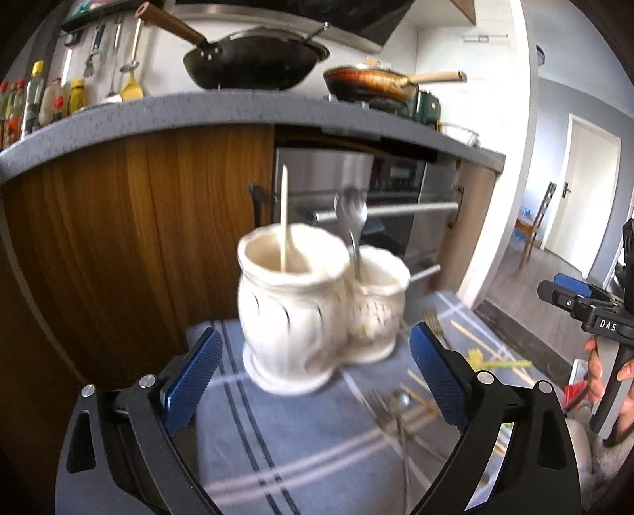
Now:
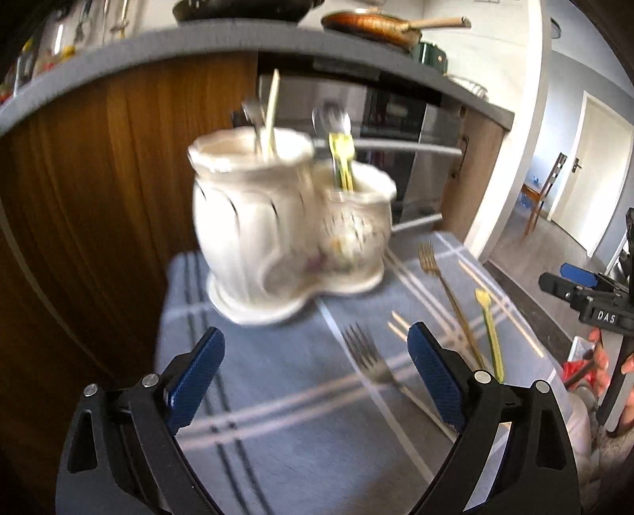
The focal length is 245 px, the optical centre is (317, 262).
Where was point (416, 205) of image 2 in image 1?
[416, 258]
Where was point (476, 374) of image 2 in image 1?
on the gripper
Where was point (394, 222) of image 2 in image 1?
hidden
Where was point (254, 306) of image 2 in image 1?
[290, 378]
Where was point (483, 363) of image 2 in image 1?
hidden
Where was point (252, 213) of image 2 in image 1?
[301, 317]
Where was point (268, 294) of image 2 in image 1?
[306, 372]
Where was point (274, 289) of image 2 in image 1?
[309, 366]
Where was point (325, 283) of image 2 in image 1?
[348, 355]
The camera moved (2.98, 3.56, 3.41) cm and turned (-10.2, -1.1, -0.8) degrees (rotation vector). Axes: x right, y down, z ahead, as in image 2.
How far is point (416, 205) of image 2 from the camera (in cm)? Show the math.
Same point in image 1: (416, 258)
Lens distortion: too large to triangulate
Depth ≈ 64.2 cm
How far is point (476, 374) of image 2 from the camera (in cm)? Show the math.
Same point in image 1: it moves with the camera, so can't triangulate
Depth ≈ 6.6 cm
